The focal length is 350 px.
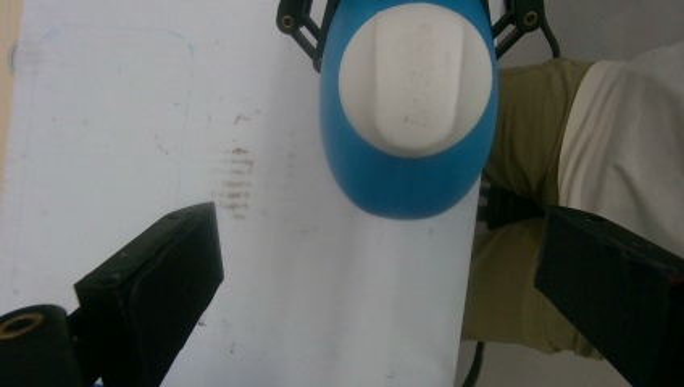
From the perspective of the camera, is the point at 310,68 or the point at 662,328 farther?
the point at 310,68

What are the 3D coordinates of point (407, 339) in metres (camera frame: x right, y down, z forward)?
(0.063, 0.141, 0.339)

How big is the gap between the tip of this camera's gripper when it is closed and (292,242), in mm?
247

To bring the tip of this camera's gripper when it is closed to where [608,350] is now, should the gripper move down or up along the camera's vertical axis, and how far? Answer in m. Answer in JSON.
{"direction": "down", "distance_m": 0.025}

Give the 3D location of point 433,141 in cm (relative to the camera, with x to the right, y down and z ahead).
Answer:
(2.8, -1.6, 10.6)

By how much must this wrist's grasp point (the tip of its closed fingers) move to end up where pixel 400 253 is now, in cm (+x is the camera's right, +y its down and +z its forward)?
(4.7, 5.1, 22.7)

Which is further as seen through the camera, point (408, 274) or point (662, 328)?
point (408, 274)

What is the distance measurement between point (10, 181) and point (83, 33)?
0.592ft

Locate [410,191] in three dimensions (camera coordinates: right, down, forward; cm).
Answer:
(2.7, -0.1, 13.7)

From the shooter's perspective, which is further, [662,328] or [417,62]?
[417,62]

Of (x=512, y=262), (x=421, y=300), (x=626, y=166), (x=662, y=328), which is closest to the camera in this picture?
(x=662, y=328)

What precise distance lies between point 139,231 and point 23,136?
170 mm

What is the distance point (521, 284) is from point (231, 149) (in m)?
0.395

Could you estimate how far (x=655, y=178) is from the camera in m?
0.340

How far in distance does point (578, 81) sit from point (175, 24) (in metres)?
0.477

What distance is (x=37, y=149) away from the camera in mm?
378

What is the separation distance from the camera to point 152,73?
36.7 centimetres

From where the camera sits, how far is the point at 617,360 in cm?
7.0

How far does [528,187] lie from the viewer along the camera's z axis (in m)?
0.488

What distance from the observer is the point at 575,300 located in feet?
0.266

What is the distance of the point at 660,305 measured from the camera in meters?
0.061

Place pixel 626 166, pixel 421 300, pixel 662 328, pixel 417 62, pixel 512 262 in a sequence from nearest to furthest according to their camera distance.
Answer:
pixel 662 328, pixel 417 62, pixel 421 300, pixel 626 166, pixel 512 262

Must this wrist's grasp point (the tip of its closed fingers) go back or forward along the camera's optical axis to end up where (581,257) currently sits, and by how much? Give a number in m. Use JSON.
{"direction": "back", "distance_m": 0.035}

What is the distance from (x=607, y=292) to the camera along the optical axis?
0.072 m

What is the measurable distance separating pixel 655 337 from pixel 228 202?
34.2 centimetres

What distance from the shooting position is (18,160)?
14.96 inches
